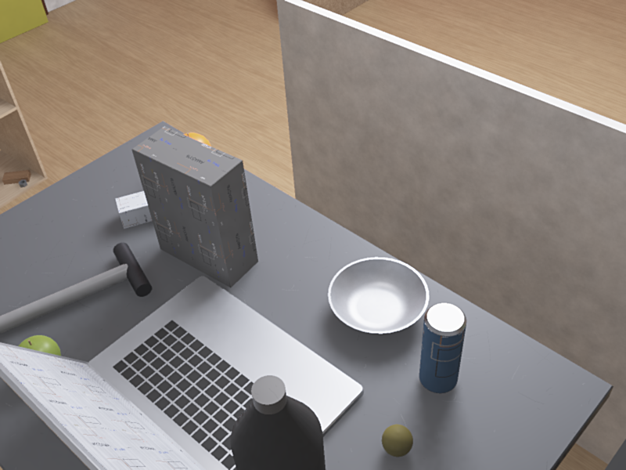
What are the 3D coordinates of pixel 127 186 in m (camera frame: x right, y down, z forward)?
(-0.347, -0.090, 1.320)

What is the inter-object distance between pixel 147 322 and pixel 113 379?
0.347 feet

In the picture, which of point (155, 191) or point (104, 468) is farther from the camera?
point (155, 191)

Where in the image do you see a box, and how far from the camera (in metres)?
[198,204], 1.026 metres

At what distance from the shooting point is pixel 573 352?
59.81 inches

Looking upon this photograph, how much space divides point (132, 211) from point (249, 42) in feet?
6.936

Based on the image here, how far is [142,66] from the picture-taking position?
306.4 centimetres

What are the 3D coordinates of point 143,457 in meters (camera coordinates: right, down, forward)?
(-0.193, 0.253, 0.804)

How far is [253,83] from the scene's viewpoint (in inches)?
114.94

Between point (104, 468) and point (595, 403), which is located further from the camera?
point (595, 403)

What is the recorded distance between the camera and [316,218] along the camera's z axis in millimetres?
1229

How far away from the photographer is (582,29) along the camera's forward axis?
3.092m

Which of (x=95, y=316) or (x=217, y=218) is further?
(x=95, y=316)

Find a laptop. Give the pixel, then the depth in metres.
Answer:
(174, 385), 0.982 metres

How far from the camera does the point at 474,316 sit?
3.466ft

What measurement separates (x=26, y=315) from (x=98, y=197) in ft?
0.975

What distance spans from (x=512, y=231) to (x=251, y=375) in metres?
0.708

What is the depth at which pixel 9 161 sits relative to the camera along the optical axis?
260.6cm

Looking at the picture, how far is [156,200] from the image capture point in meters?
1.096
